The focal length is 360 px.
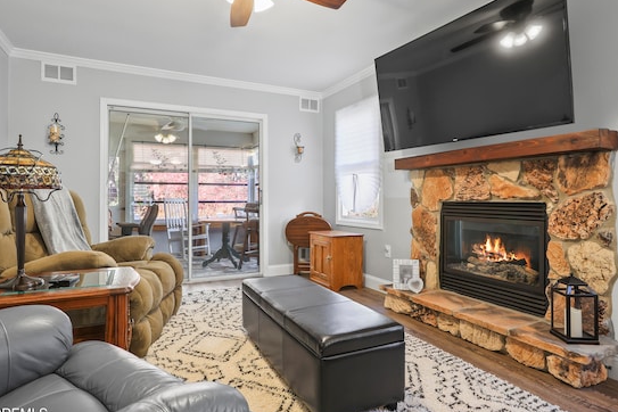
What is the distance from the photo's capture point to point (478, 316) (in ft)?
8.18

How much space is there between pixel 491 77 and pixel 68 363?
2.74 m

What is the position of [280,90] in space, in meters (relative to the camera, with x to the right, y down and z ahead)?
(-0.39, -1.55, 4.78)

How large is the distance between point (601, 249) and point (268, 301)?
1950 mm

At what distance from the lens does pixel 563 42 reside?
2.03 metres

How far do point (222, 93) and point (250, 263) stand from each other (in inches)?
88.6

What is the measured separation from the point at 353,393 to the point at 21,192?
1873mm

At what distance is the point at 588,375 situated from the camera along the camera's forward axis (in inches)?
78.4

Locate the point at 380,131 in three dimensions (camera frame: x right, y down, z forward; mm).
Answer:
(795, -835, 4022)

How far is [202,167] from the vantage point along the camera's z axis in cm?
452

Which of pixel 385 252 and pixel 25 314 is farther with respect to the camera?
pixel 385 252

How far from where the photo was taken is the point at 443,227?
10.5 feet

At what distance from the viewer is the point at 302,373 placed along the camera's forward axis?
1727mm

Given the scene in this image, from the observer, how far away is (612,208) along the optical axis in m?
2.10

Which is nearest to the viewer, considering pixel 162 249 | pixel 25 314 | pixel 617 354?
pixel 25 314

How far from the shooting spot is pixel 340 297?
2167mm

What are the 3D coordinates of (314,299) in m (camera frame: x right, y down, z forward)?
(0.03, 0.54, 2.10)

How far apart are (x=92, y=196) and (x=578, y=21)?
14.5 feet

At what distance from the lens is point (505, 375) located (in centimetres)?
214

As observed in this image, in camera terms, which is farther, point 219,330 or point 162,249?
point 162,249

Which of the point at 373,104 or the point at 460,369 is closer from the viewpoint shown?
the point at 460,369

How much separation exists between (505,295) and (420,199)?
3.54 feet

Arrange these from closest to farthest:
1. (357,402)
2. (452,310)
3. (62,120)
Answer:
(357,402) < (452,310) < (62,120)
